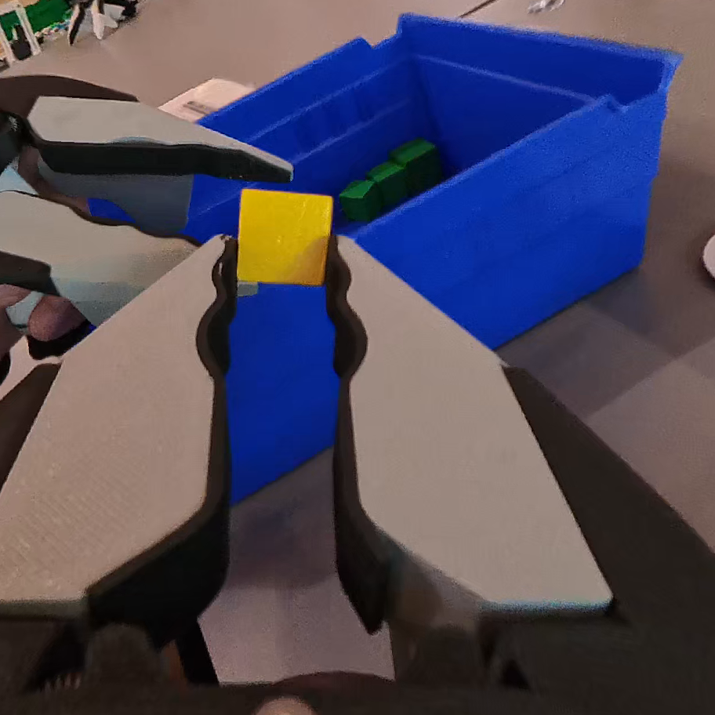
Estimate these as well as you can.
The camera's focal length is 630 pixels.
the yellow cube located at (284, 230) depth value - 13.3 cm.
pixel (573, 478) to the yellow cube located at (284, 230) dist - 7.8 cm.
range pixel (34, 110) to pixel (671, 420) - 27.2 cm.
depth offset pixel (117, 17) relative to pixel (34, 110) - 113.0 cm.
